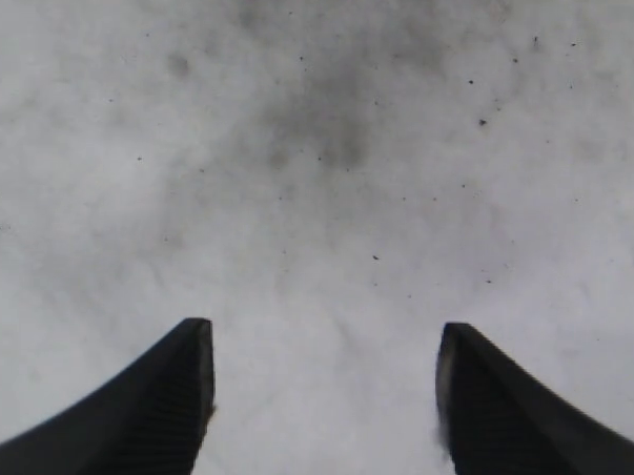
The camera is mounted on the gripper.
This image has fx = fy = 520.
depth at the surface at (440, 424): 20.4 cm
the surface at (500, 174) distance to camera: 18.8 cm
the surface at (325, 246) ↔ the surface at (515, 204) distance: 7.2 cm
